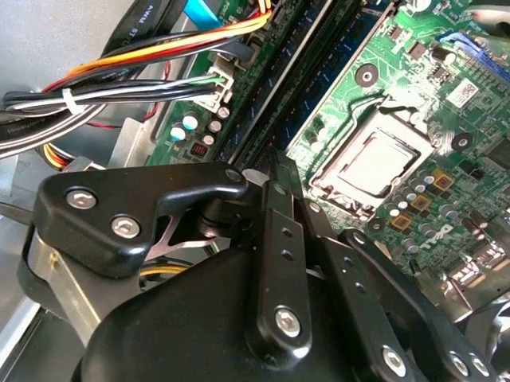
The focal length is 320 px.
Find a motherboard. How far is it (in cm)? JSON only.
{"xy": [383, 95], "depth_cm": 16.8}
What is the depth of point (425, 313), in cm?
9.5
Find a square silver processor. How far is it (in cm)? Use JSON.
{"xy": [386, 149], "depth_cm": 18.1}
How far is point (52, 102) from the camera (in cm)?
10.9
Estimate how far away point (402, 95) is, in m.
0.168
